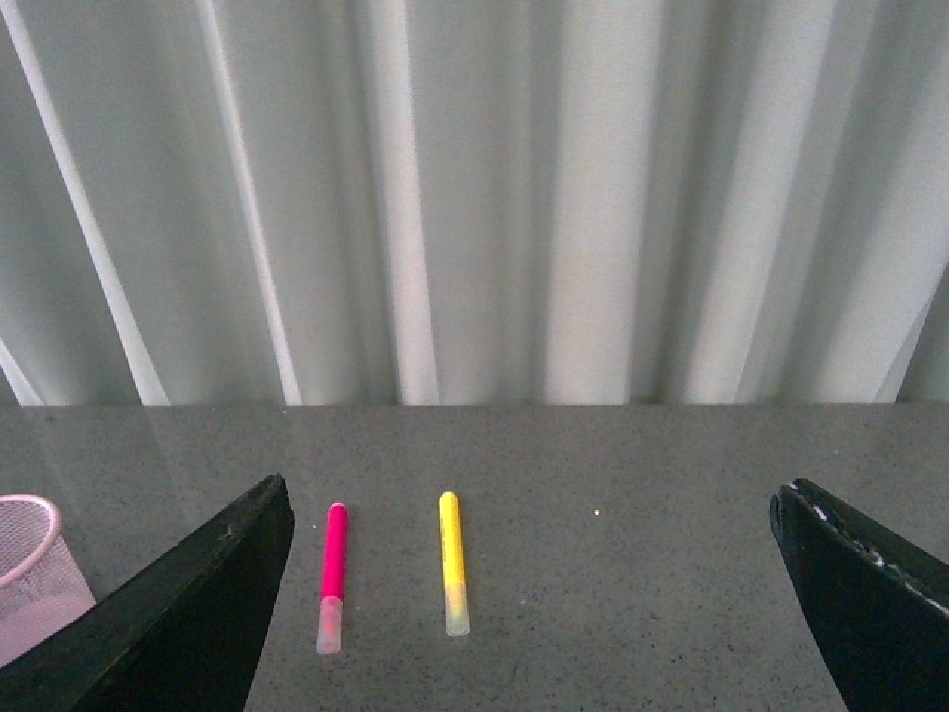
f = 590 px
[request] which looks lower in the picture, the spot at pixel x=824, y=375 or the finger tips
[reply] In the picture, the finger tips appear lower than the spot at pixel x=824, y=375.
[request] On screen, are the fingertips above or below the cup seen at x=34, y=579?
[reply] The fingertips appear above the cup seen at x=34, y=579 in the image.
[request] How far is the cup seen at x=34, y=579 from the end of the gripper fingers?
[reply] It's 38.0 cm.
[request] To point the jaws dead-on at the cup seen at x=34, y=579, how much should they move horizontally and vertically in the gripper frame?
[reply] The gripper should go 27.0 cm to the left and 21.5 cm down.
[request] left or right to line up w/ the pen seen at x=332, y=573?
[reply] Left, no doubt.
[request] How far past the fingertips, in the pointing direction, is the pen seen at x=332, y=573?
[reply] I'd say 22.2 cm.
